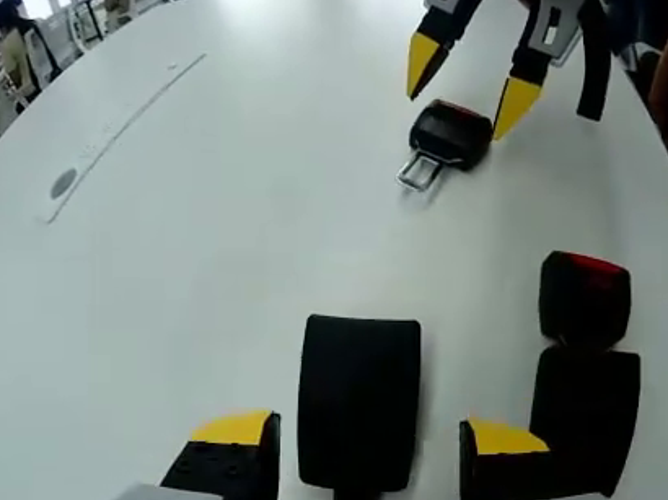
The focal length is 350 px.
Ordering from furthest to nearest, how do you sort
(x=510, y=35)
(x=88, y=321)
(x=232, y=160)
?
(x=510, y=35) → (x=232, y=160) → (x=88, y=321)

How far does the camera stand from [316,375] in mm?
137

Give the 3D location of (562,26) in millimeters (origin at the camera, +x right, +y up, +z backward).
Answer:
(136, 140, -146)

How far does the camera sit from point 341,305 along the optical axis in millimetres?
185

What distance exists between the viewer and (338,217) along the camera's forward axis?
0.706 ft

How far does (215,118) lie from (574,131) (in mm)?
327

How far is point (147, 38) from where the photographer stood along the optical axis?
19.10 inches

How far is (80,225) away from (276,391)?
230 mm

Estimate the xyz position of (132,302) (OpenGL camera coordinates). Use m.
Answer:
(-0.134, -0.034, -0.200)

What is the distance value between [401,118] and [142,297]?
0.23m

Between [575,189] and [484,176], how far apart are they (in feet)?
0.24

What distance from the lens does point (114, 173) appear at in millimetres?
273

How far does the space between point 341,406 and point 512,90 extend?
0.21m

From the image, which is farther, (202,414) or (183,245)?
(183,245)

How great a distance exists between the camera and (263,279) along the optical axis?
7.79 inches

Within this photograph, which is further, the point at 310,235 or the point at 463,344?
the point at 310,235

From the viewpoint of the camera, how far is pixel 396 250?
199 millimetres

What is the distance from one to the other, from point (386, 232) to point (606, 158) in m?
0.21

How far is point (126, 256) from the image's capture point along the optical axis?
0.22 meters

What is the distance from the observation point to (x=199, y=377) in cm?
17.1

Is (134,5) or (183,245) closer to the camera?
(183,245)

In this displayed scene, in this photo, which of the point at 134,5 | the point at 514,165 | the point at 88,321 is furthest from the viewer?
the point at 134,5

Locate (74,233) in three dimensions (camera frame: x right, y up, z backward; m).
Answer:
(-0.230, 0.015, -0.242)
